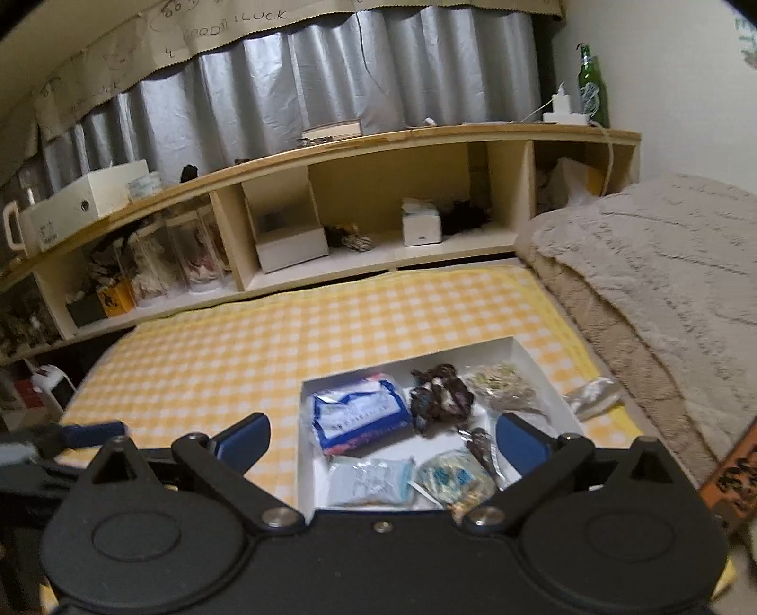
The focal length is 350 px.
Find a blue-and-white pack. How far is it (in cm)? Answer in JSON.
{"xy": [353, 415], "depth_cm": 41.2}
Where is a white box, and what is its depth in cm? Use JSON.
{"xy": [406, 445], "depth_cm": 42.3}
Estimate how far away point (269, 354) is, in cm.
61.1
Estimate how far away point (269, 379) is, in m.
0.56
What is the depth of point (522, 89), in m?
0.83
